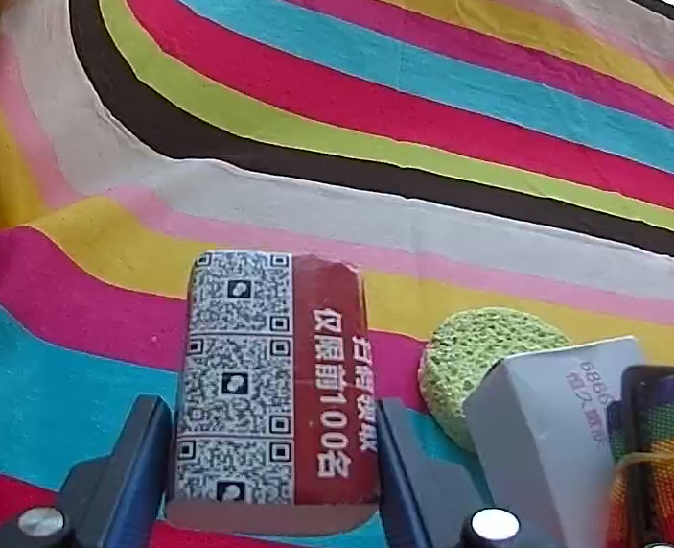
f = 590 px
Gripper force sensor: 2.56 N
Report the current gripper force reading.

2.56 N

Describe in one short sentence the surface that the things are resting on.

They are resting on a cloth with multicoloured stripes.

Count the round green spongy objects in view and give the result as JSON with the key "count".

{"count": 1}

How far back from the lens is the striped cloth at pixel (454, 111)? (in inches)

18 inches

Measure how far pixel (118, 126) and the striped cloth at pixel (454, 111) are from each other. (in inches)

11 inches

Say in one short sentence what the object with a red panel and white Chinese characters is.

It is a small block-shaped package with QR codes printed on it.

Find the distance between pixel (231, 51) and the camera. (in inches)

16 inches

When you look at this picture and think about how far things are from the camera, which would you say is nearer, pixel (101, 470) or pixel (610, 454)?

Pixel (101, 470)

